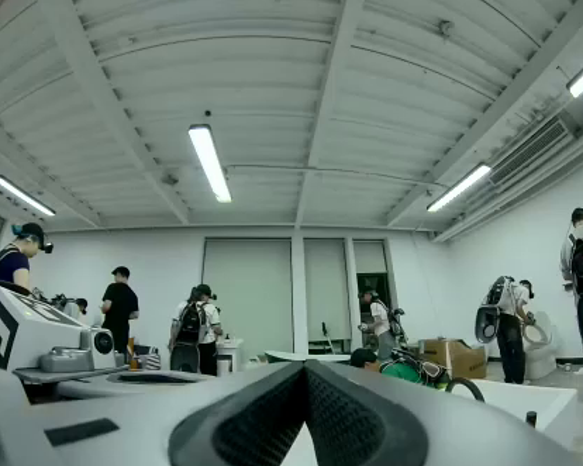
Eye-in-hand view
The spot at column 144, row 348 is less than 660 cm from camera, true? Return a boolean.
True
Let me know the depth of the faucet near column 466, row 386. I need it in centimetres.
43.3 cm
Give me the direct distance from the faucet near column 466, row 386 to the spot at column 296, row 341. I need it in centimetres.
314.0 cm
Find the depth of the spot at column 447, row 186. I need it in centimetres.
259.1 cm
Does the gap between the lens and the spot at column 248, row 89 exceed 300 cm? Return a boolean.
False
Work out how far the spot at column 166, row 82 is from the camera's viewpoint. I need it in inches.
61.5 in
